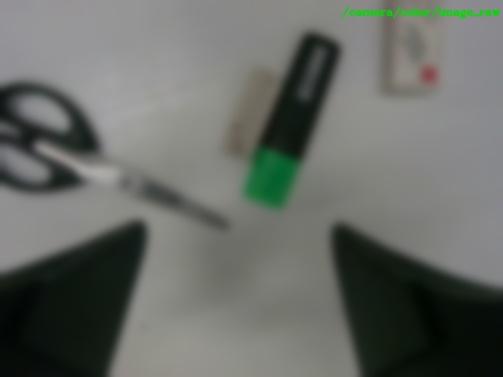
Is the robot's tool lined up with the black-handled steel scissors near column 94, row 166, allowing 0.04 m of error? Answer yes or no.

No

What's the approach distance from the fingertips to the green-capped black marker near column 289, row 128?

Approx. 0.061 m

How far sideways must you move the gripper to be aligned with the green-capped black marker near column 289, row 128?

Right by 0.029 m

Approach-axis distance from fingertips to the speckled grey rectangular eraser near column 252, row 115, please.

Approx. 0.069 m

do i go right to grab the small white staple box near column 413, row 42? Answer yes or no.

Yes

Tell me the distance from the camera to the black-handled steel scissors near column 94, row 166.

Approx. 0.190 m

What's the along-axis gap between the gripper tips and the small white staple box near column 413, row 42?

Approx. 0.096 m

